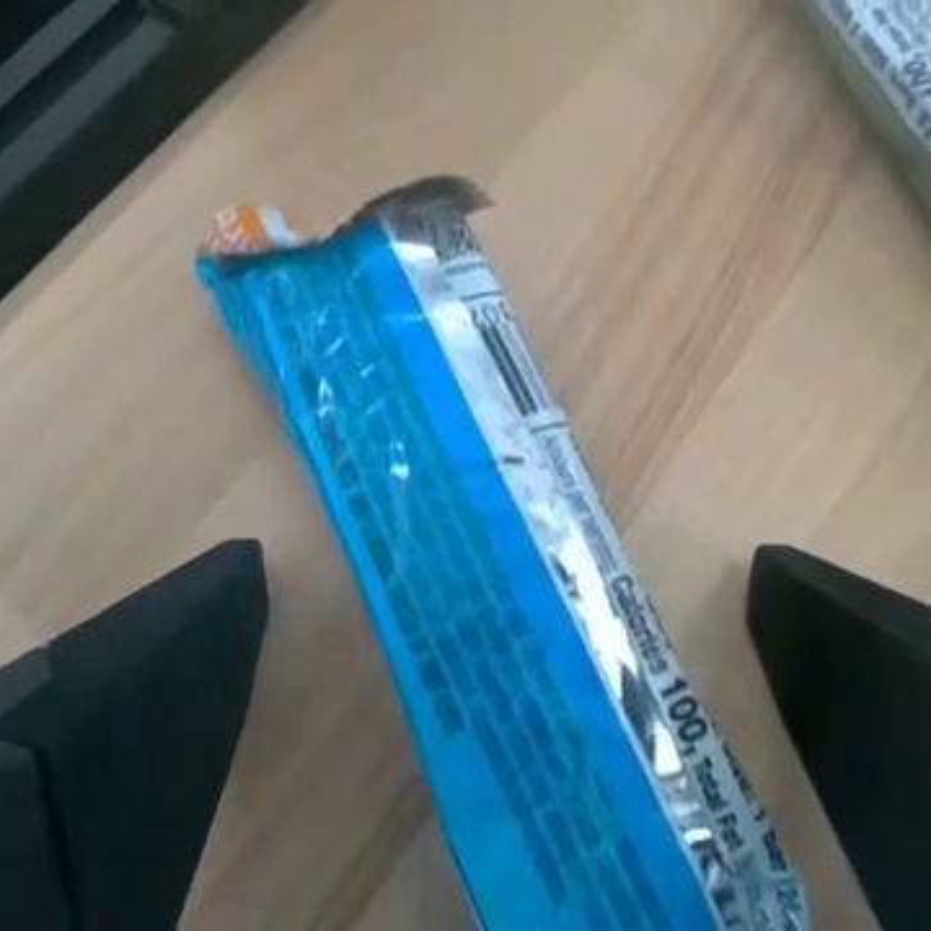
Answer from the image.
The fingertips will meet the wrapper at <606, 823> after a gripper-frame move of 0.2 inches to the right, 0.1 inches down and 1.3 inches back.
